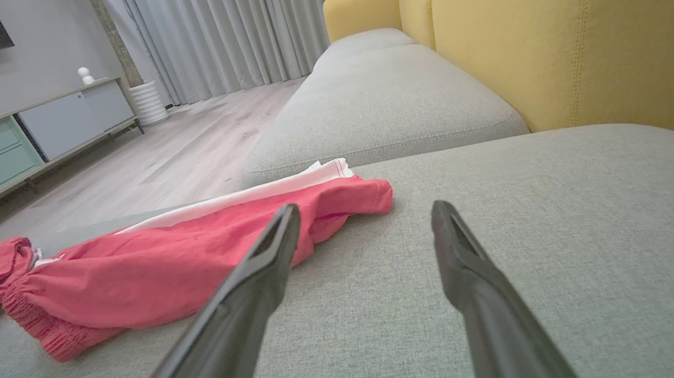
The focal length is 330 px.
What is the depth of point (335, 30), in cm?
260.2
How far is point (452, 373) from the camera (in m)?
0.173
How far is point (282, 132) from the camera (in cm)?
69.7
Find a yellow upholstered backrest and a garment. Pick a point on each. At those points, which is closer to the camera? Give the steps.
Yellow upholstered backrest: at (601, 16), depth ≈ 44.0 cm
Garment: at (131, 280), depth ≈ 22.2 cm
Compare the depths: 22.2 < 44.0
Closer: garment
